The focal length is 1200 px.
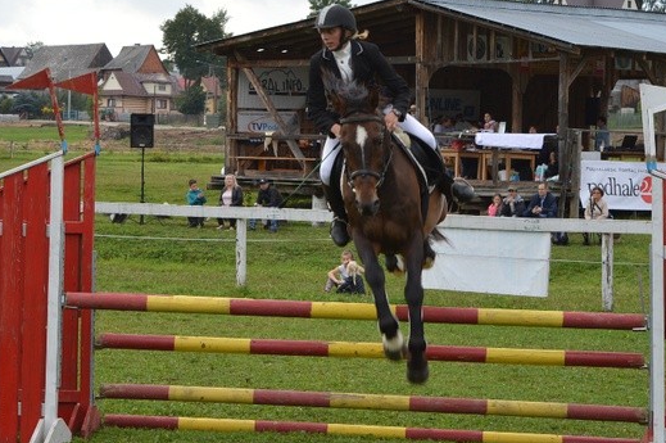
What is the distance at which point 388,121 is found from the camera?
25.3ft

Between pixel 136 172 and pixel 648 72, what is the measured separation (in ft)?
69.9

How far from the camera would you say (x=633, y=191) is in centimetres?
2441

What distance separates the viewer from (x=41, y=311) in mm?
7821

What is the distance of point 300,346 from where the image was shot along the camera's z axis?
315 inches

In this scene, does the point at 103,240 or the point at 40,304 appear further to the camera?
the point at 103,240

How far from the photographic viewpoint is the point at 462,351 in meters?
7.80

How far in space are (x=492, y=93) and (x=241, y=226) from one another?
19.0 m

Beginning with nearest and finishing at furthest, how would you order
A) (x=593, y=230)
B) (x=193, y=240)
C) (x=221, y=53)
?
(x=593, y=230) < (x=193, y=240) < (x=221, y=53)

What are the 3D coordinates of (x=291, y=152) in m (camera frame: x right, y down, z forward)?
(-1.05, -1.77, 30.76)

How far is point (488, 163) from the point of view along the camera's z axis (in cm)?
2742

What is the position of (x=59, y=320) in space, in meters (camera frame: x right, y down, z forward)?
(-1.80, 0.65, 7.84)

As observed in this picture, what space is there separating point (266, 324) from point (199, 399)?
690cm

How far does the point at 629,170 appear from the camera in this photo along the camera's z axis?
24479 mm

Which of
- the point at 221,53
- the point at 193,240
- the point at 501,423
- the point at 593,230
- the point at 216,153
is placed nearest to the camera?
the point at 501,423

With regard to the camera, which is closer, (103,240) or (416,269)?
(416,269)

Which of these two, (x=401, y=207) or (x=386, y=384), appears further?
(x=386, y=384)

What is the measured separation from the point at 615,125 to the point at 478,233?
49.8 m

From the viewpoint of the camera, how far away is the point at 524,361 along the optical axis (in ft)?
25.2

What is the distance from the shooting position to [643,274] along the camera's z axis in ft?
62.9

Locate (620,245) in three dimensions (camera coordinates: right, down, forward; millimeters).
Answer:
(5239, 444, 22276)

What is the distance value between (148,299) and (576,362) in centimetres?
278

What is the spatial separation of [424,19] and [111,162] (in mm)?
24660
